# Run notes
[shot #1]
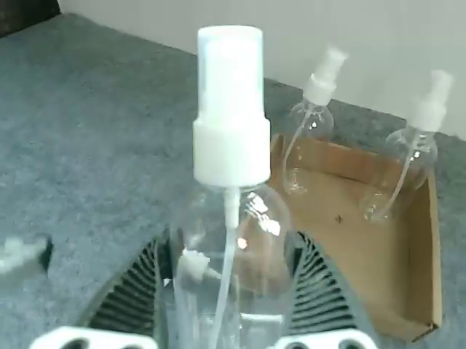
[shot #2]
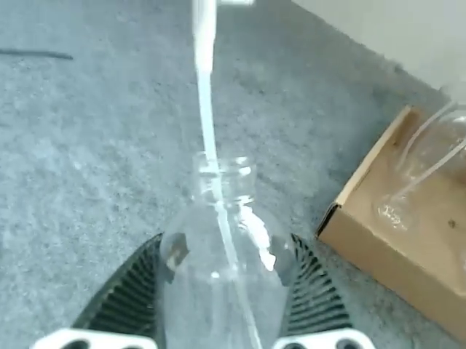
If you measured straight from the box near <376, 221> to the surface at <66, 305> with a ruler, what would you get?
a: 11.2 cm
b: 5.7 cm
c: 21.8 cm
c
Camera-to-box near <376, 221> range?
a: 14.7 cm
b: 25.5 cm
b
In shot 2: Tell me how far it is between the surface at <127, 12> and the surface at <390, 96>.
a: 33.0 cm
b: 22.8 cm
a
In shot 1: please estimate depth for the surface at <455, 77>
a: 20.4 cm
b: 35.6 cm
b
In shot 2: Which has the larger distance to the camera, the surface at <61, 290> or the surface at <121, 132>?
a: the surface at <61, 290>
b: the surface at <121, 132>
b
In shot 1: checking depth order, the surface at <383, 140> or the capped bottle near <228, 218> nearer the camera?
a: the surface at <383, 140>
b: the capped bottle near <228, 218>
b
